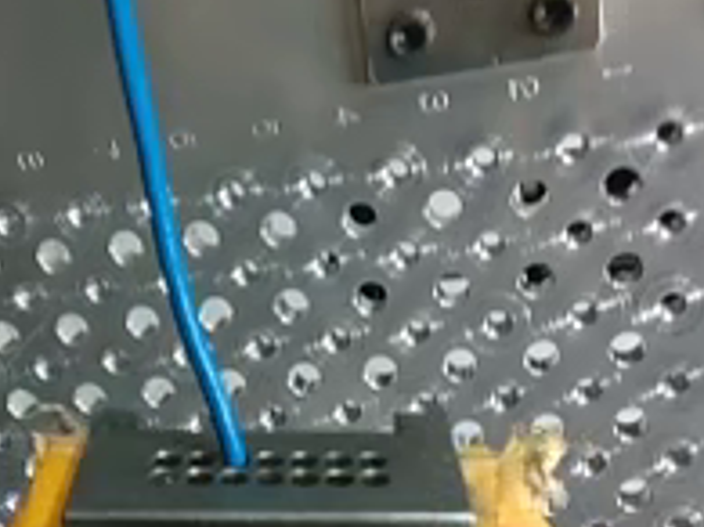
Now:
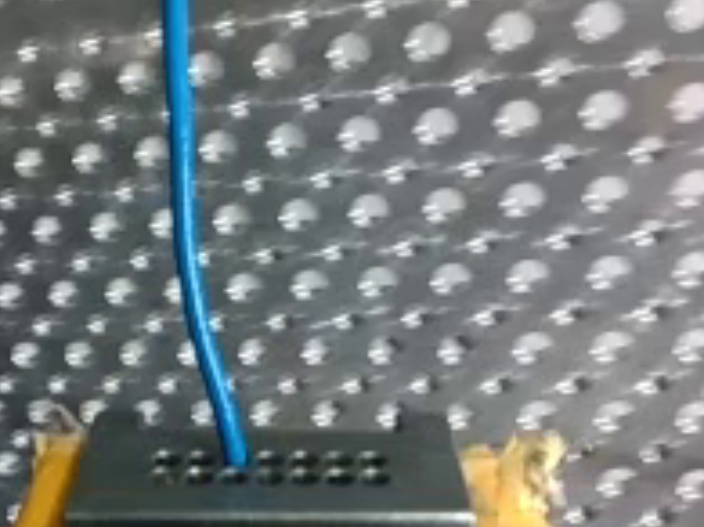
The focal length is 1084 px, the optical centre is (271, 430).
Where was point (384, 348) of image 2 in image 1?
out of view
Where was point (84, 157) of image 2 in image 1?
out of view
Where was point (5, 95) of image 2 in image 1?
out of view
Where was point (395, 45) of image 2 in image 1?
out of view
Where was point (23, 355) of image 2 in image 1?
out of view
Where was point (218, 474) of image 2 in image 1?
on the gripper
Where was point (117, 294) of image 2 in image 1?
out of view
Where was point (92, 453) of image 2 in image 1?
on the gripper
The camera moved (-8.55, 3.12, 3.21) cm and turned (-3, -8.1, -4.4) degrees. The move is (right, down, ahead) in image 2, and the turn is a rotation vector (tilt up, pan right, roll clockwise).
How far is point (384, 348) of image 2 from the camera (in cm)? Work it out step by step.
Same point in image 1: out of view, so can't triangulate
Depth ≈ 30.3 cm
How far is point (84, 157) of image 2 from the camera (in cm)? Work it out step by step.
Same point in image 1: out of view, so can't triangulate
Depth ≈ 30.6 cm
